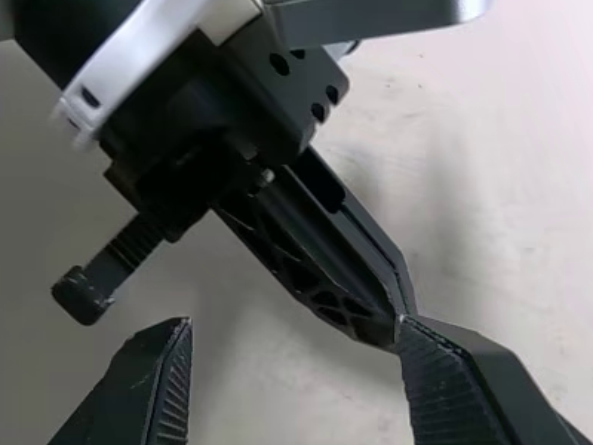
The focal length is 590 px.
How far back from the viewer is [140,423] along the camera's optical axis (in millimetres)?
65

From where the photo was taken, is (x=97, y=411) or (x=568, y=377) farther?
(x=568, y=377)

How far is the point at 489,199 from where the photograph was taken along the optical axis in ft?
0.886

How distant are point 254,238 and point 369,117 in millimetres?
129

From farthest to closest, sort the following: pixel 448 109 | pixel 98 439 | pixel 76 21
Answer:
1. pixel 448 109
2. pixel 76 21
3. pixel 98 439

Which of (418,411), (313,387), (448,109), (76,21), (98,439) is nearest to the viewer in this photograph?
(98,439)

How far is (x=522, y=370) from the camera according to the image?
0.249 feet

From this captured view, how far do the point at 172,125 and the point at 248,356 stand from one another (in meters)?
0.096

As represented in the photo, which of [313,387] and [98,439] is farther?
[313,387]

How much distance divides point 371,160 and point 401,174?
1.4 cm

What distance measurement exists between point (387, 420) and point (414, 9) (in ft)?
0.452

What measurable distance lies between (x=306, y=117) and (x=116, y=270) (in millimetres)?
62

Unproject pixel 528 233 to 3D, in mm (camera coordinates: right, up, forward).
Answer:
(100, -5, 267)

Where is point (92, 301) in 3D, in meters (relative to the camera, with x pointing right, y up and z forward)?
(-0.053, -0.021, 0.147)

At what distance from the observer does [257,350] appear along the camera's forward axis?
0.199 m

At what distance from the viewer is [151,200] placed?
0.141 meters

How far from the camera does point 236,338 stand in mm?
199

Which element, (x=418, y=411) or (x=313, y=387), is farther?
(x=313, y=387)

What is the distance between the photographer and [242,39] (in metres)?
0.134

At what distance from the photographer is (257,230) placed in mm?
157

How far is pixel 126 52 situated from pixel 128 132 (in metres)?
0.021

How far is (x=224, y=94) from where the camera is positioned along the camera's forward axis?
0.131m

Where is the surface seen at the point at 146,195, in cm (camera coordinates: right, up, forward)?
(-3.6, 0.7, 13.9)
